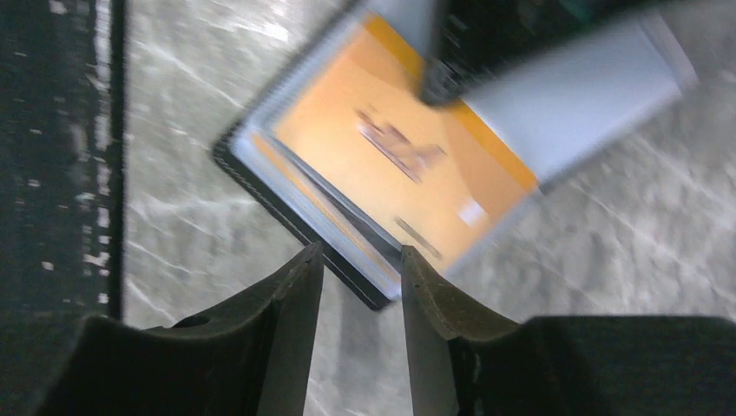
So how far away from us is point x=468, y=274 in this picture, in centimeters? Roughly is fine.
It's about 17 cm away.
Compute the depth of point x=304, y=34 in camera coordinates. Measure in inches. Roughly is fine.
Close to 6 in.
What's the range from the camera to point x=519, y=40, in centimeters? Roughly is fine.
Estimated at 10 cm.
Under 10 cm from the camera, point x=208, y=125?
No
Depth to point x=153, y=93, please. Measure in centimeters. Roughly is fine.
16 cm, roughly.
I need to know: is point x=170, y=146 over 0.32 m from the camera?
No
